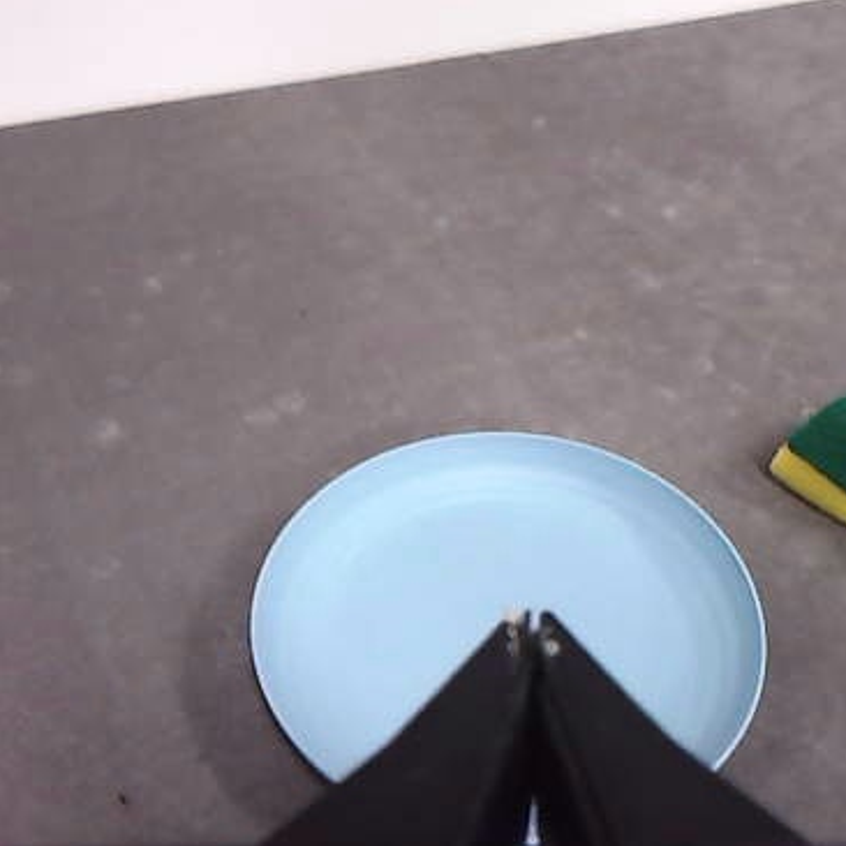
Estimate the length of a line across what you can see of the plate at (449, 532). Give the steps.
Actual span: about 20.8 cm
Edges: (249, 610), (757, 594)
Apparent span = sqrt((757 - 249)^2 + (610 - 594)^2) = 508 px
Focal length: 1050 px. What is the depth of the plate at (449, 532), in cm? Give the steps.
Distance = focal length * actual span / apparent span = 1050 * 20.8 / 508 = 43.0 cm
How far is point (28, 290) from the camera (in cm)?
58.7
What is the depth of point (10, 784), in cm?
37.1
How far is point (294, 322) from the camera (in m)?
0.58
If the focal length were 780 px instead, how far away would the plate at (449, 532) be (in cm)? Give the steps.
Distance = focal length * actual span / apparent span = 780 * 20.8 / 508 = 31.9 cm
